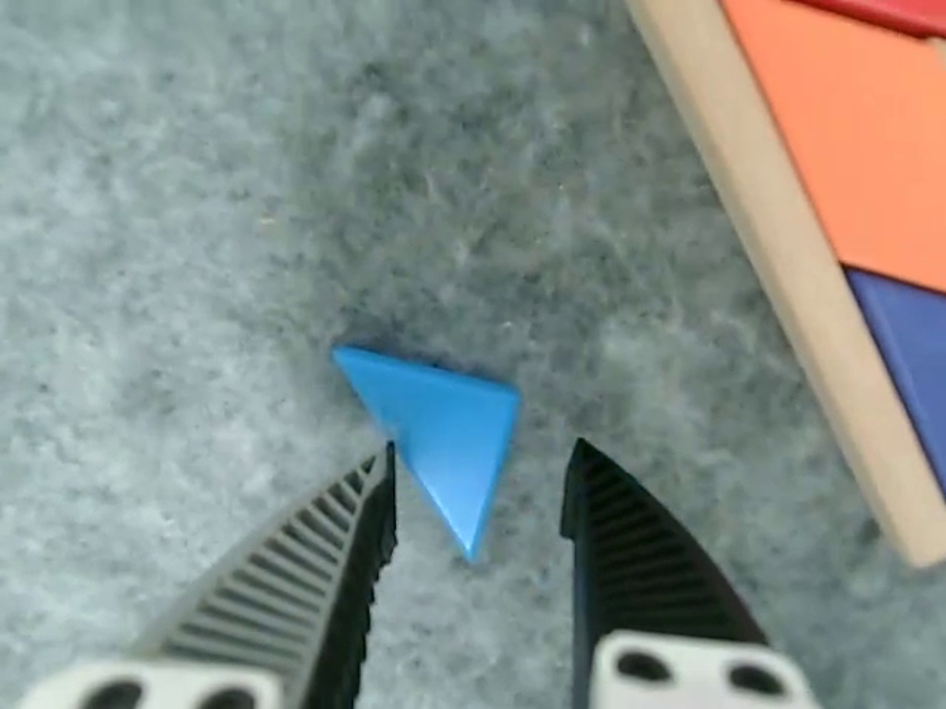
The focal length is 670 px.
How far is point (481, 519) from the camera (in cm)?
12.6
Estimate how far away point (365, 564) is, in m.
0.10
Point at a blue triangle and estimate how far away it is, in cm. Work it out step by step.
Location: (441, 435)
Edges: (402, 455), (507, 385)
Size in the image = sqrt((507 - 402)^2 + (455 - 385)^2) = 126 px
Physical size: about 2.3 cm
Distance = focal length * physical size / size in the image = 670 * 2.3 / 126 = 12.2 cm
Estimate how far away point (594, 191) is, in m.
0.11
